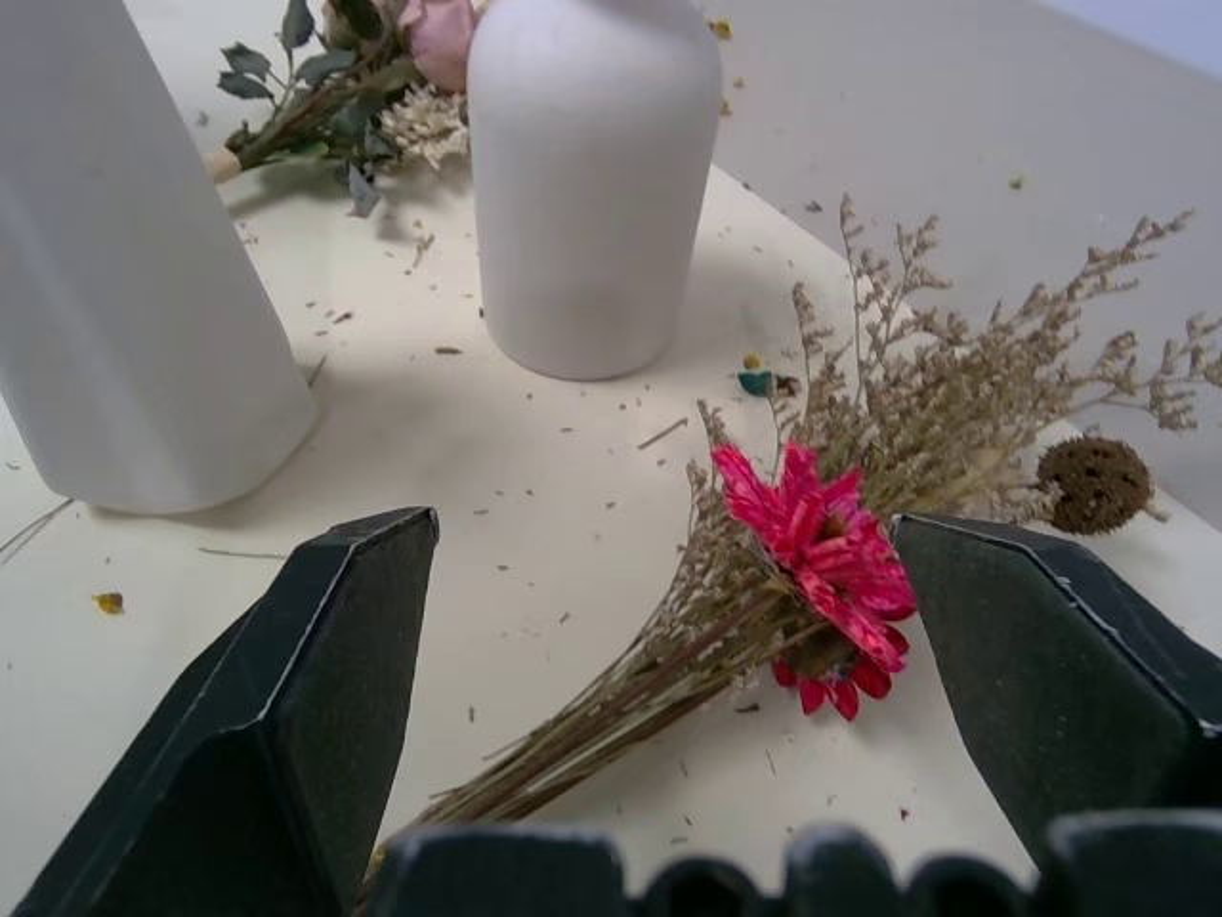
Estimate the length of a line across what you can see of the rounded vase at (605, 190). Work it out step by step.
Real size ≈ 8.0 cm
Endpoints: (474, 190), (703, 190)
Size in pixels = 703 - 474 = 229 px
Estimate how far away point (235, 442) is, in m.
0.236
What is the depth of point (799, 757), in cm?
21.0
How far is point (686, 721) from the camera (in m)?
0.213
